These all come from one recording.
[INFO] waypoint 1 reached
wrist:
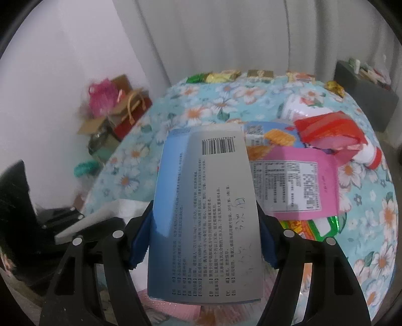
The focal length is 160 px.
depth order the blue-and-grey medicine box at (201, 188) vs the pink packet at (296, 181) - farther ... the pink packet
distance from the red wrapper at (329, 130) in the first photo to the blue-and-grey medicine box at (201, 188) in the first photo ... 15 cm
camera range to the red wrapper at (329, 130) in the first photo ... 13 cm
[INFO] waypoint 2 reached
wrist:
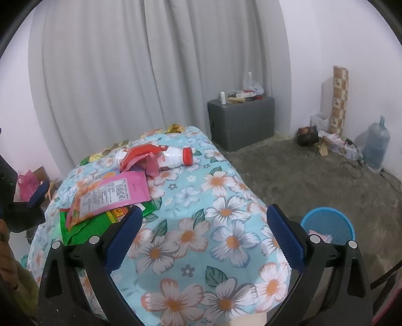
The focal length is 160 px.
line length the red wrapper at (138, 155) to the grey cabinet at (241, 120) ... 104 cm
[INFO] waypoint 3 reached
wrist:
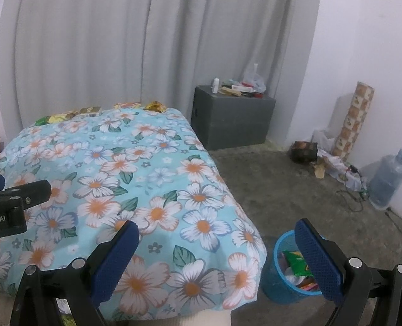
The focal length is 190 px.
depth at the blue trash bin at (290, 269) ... 49 cm
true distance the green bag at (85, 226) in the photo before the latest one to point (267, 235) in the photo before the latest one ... 37 cm
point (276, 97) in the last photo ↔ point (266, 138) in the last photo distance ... 38 cm
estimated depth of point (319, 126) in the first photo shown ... 14 cm
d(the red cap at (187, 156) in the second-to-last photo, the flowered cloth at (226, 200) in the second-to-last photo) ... 16 cm
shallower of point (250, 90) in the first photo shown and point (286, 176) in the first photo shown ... point (286, 176) in the first photo shown
